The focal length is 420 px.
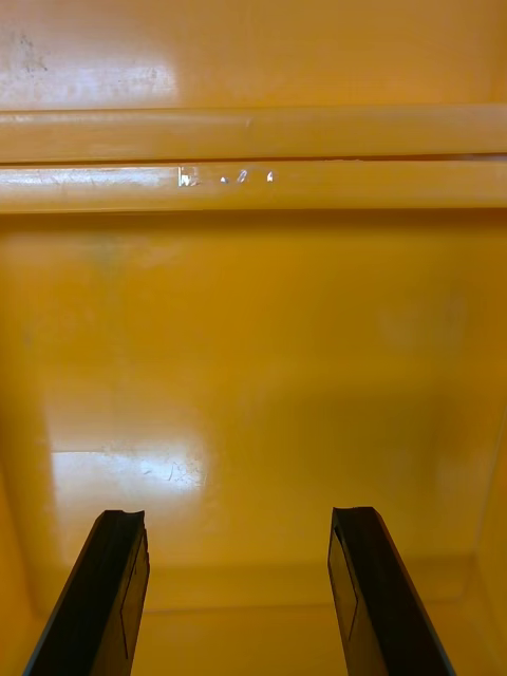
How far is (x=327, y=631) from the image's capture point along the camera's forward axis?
0.896 ft

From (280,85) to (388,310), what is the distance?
12.1cm

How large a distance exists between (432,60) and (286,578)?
1.012ft

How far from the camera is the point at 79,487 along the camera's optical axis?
9.92 inches

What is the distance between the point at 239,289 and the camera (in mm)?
214

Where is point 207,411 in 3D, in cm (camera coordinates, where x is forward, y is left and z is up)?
(23.7, 2.0, -4.8)

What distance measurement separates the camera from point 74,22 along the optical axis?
0.578 ft

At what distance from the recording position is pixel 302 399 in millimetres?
235

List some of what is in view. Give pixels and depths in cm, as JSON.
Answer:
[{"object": "yellow bin", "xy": [254, 317], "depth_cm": 21.9}]

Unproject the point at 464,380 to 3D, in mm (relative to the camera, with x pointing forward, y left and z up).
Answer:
(233, -125, -30)

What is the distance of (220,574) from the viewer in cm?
27.5

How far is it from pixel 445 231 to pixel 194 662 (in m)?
0.298

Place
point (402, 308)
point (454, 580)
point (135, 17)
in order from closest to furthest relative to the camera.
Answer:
point (135, 17), point (402, 308), point (454, 580)

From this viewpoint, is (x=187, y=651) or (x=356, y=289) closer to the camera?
(x=356, y=289)

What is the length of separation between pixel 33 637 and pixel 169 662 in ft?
0.302

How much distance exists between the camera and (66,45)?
17.9 cm

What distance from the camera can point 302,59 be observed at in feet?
0.597
